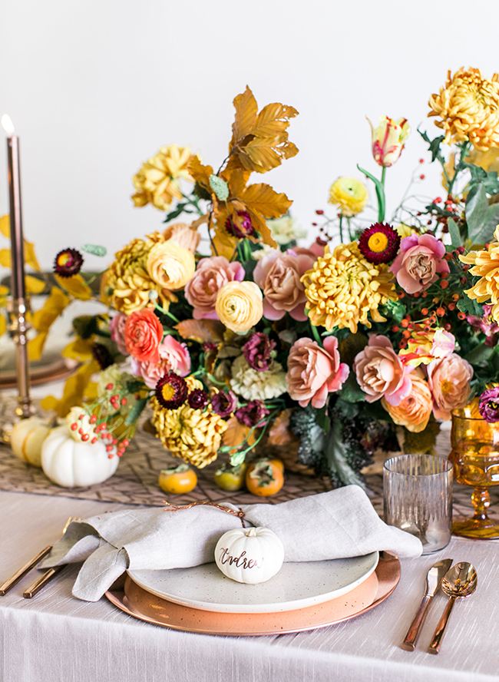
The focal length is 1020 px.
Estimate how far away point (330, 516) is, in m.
1.239
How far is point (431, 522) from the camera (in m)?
1.266
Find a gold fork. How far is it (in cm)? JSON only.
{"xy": [46, 574], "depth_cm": 120.5}
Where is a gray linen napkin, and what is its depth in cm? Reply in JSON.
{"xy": [204, 528], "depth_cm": 121.1}
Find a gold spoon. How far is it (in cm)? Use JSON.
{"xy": [454, 590], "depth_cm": 116.6}
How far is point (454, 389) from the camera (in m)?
1.377
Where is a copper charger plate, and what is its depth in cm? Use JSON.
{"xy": [260, 621], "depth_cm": 109.2}
